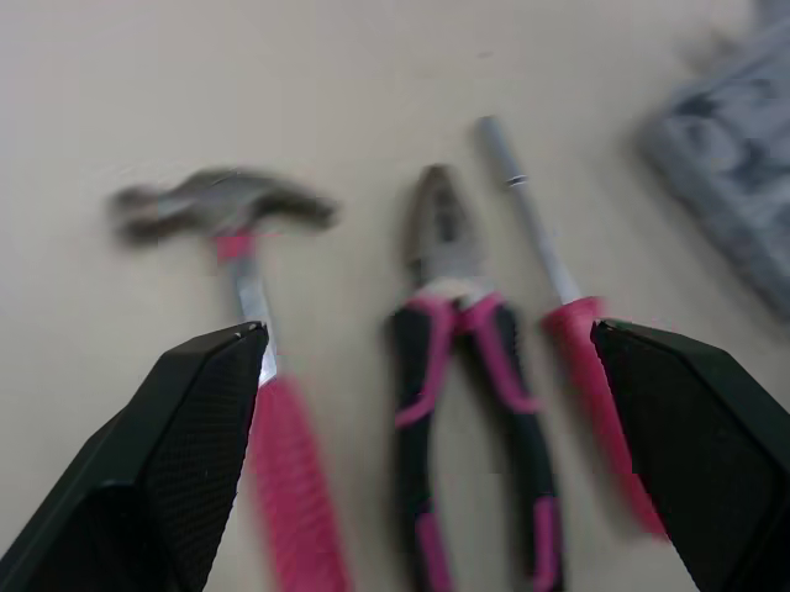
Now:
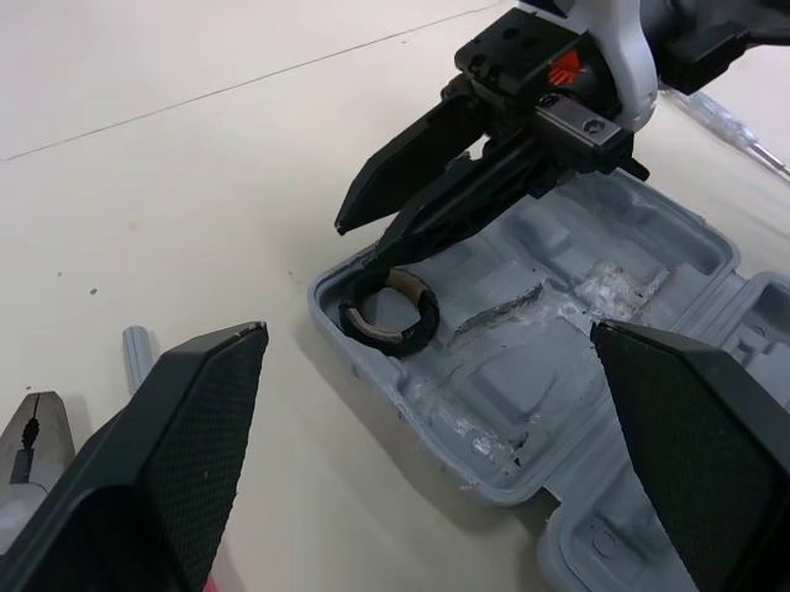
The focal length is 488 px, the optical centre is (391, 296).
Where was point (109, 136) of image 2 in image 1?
out of view
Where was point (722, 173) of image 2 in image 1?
out of view
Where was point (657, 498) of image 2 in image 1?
on the gripper
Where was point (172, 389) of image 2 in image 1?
on the gripper
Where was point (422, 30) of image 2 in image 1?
out of view
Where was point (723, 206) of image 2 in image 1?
out of view
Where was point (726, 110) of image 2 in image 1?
out of view
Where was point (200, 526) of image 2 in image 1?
on the gripper
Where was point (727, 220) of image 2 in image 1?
out of view
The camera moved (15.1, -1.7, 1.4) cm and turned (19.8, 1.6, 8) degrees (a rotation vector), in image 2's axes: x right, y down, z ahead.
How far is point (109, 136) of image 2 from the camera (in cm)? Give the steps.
Match in image 1: out of view, so can't triangulate
Estimated depth ≈ 28.8 cm
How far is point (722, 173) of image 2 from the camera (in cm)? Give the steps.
Match in image 1: out of view, so can't triangulate
Estimated depth ≈ 33.6 cm
